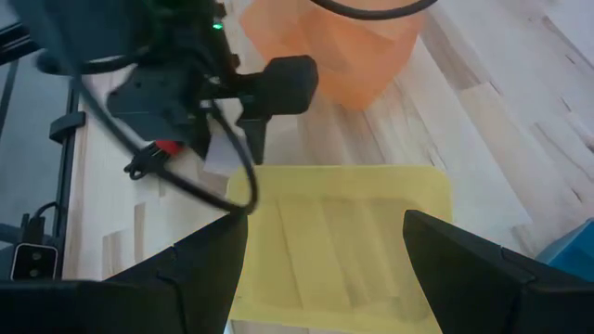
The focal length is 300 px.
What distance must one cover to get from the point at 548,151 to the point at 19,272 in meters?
0.546

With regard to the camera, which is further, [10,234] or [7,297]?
[10,234]

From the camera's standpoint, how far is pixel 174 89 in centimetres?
19.0

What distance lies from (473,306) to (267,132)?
1.035ft

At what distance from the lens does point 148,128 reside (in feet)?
0.672

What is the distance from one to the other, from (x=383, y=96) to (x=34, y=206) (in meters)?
0.479

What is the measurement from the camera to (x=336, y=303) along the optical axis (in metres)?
0.276

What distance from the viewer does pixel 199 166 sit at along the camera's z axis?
0.369 m

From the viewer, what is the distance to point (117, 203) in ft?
1.231

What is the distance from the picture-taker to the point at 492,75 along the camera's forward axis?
0.327 m

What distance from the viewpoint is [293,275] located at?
11.58 inches

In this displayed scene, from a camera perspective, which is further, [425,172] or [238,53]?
[238,53]

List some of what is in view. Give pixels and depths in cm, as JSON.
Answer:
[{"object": "yellow bin", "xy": [343, 242], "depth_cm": 29.5}]

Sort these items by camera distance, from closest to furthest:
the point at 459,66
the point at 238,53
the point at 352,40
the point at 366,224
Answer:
the point at 366,224 → the point at 459,66 → the point at 352,40 → the point at 238,53

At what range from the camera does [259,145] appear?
0.920 feet

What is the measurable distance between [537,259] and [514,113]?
14.6 cm

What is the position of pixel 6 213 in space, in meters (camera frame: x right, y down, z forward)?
(-0.400, 0.061, 0.408)

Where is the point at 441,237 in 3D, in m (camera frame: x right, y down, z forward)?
(0.039, 0.019, 0.083)
